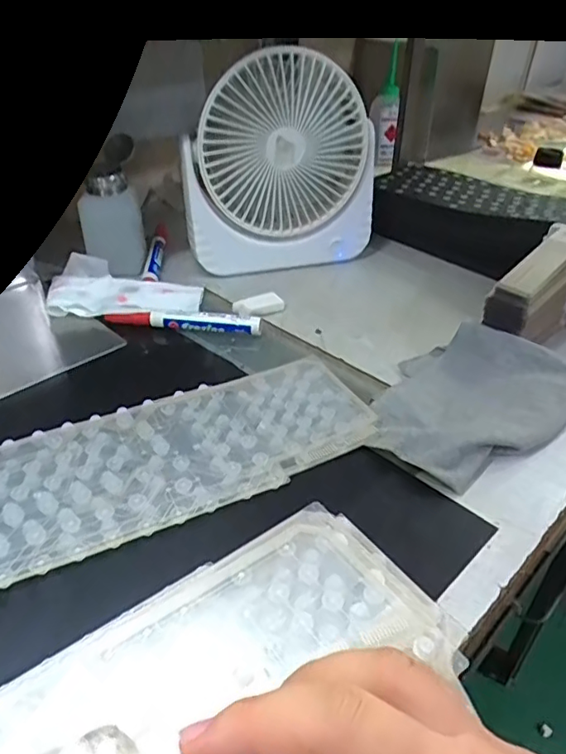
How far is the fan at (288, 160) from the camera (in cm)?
53.8
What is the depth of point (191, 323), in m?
0.484
